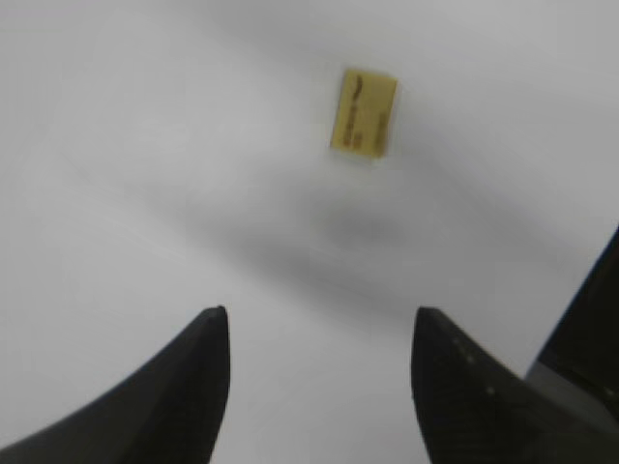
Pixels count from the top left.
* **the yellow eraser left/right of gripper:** right
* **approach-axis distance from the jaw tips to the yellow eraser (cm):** 9.0
